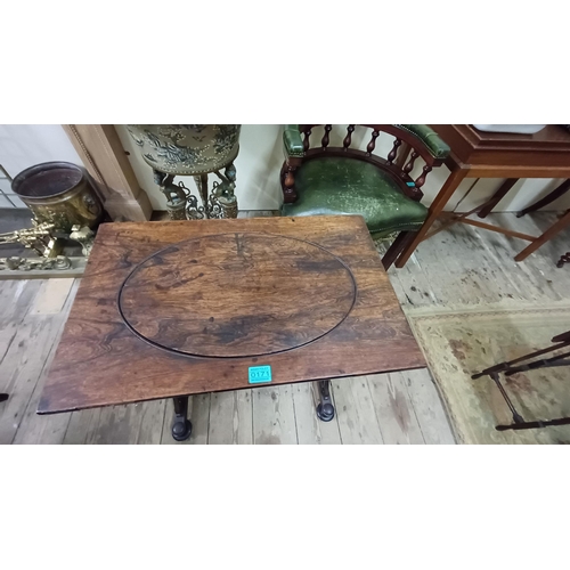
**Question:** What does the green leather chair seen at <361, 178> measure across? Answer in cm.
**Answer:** 52

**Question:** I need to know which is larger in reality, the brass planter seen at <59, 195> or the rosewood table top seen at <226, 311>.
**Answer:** rosewood table top

